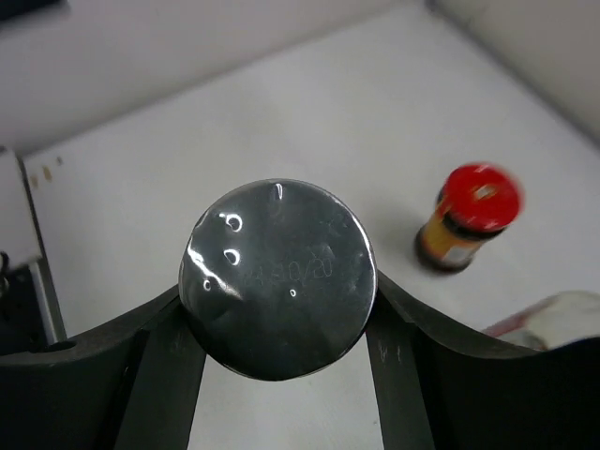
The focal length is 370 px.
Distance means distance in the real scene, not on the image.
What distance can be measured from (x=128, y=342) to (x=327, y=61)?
592 millimetres

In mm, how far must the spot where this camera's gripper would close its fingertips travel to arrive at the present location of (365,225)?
318

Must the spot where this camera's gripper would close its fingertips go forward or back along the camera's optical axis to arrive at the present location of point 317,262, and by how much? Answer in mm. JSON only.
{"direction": "back", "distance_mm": 45}

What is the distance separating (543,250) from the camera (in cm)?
43.2

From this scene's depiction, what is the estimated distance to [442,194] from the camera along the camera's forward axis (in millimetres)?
334

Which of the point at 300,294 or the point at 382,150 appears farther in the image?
the point at 382,150

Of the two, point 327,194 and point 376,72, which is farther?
point 376,72

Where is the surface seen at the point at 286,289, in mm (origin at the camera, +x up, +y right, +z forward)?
(-17, -4, 102)

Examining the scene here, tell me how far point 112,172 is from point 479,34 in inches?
23.84

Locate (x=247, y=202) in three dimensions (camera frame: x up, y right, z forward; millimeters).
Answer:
(8, -16, 109)

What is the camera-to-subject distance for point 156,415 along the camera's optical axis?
0.294 feet

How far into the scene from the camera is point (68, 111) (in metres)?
0.518

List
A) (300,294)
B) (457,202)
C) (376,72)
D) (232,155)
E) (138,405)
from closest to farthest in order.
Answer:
(138,405) < (300,294) < (457,202) < (232,155) < (376,72)

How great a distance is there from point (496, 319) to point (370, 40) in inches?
18.40

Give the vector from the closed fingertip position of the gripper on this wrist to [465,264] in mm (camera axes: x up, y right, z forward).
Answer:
(-22, 186, 258)

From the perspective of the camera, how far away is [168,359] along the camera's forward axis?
98 mm

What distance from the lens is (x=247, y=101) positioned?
556mm

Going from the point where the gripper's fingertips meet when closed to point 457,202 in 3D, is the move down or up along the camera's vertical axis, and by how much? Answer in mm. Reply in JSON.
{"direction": "up", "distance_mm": 40}

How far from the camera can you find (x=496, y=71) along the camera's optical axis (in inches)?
22.26

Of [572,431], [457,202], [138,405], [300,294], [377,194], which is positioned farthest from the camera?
[377,194]

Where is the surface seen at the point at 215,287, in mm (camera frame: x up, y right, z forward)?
(-16, -24, 103)

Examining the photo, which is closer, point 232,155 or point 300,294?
point 300,294

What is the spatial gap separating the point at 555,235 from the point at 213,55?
531 millimetres

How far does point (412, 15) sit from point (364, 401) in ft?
2.014

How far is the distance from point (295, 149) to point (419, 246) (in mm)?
213

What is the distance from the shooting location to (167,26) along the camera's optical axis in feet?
1.628

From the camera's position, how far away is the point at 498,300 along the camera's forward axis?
0.408 meters
